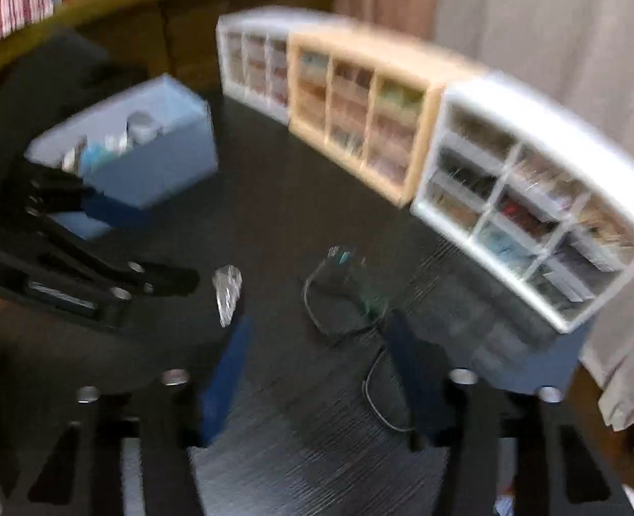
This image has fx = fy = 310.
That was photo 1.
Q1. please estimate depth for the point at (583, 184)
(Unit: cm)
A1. 13.5 centimetres

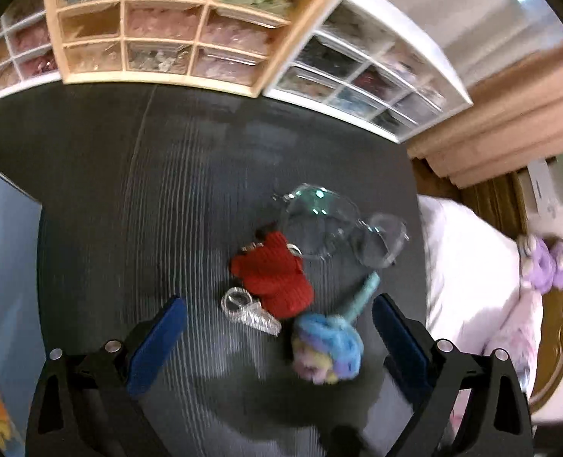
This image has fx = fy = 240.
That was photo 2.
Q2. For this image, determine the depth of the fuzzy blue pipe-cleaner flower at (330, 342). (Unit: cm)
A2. 12.2 centimetres

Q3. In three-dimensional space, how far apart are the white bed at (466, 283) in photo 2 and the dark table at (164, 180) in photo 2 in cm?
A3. 52.9 centimetres

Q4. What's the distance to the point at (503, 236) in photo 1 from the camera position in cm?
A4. 20.8 centimetres

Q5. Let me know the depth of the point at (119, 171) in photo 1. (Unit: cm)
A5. 22.1 centimetres

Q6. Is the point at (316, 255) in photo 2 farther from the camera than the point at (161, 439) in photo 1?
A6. yes

